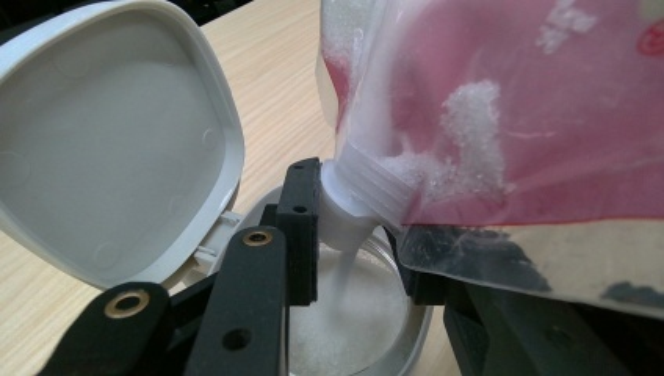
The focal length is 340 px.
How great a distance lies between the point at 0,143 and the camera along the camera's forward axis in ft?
0.224

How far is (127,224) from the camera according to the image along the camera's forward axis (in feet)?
0.342

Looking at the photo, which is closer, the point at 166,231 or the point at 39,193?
the point at 39,193

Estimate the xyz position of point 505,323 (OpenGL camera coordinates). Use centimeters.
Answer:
(2.9, -2.2, -5.6)

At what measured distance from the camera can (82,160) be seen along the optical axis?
8.8 cm

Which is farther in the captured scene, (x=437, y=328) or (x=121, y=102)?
(x=437, y=328)

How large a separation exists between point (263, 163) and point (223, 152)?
163 mm

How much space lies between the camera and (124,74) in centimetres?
9.5

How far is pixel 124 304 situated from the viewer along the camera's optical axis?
61 millimetres

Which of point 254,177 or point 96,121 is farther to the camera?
point 254,177

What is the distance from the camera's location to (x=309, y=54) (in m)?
0.422

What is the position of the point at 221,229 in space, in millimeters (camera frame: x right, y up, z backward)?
(-43, -16, -131)

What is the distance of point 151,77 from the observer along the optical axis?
104 mm

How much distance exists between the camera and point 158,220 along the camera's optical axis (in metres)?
0.115

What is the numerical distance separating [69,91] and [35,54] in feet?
0.044

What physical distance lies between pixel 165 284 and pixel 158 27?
0.081 m

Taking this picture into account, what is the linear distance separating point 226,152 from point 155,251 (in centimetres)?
4.6
